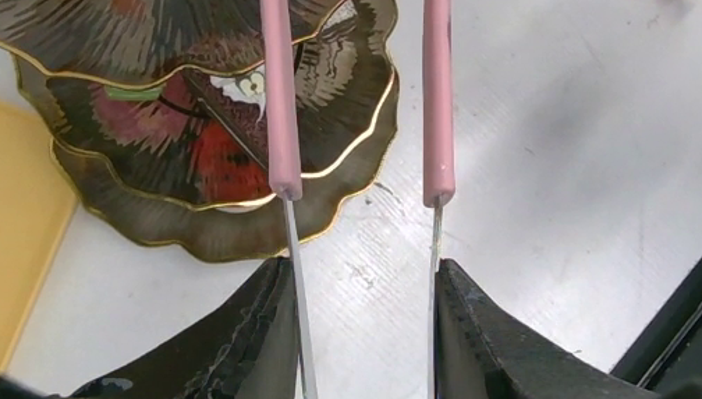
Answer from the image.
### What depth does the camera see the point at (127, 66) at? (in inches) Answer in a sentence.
The estimated depth of the point at (127, 66) from the camera is 8.0 inches.

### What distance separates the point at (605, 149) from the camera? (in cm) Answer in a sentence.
The point at (605, 149) appears at a camera distance of 50.0 centimeters.

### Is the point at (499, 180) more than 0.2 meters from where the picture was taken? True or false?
true

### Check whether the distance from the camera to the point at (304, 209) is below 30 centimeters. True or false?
false

